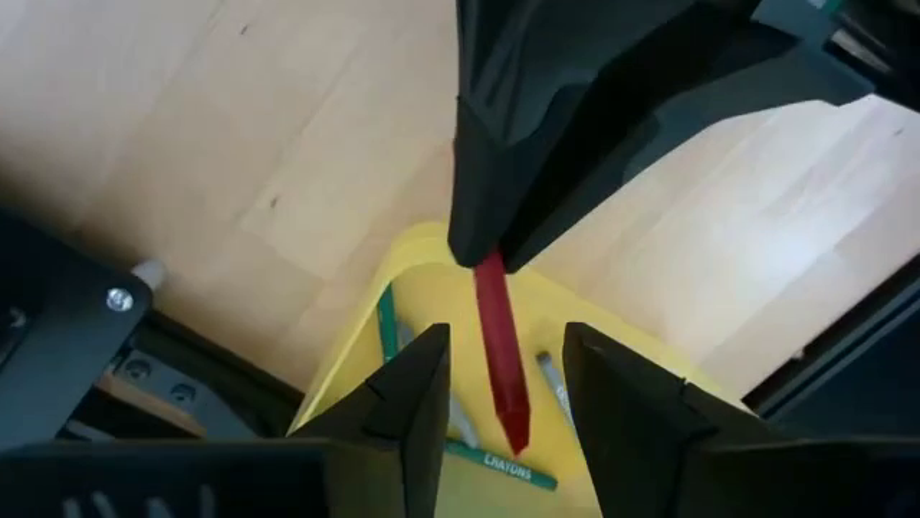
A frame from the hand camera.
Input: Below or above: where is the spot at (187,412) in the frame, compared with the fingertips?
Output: below
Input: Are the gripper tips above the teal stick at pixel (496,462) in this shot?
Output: yes
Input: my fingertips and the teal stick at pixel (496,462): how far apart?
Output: 18.2cm
